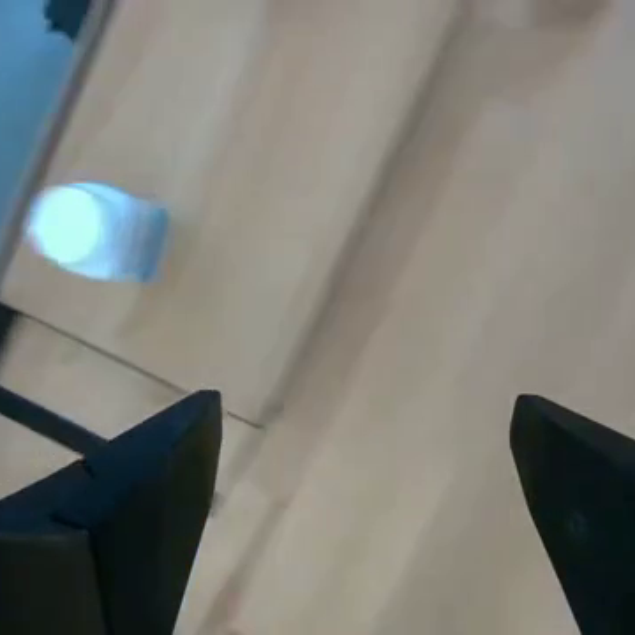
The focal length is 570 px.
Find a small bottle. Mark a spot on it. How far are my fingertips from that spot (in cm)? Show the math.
Where the fingertips would meet: at (369, 423), depth ≈ 11.0 cm
Small bottle: at (94, 228), depth ≈ 28.7 cm
Forward = object depth − fingertip depth = 28.7 − 11.0 = 17.7 cm
Right of the fingertips ≈ -12.2 cm
Down from the fingertips ≈ -6.7 cm
Distance = √(forward² + right² + down²) = √(17.7² + (-12.2)² + (-6.7)²) = 22.5 cm
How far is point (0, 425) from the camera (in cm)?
43.0
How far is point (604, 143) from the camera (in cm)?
38.8
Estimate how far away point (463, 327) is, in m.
0.401
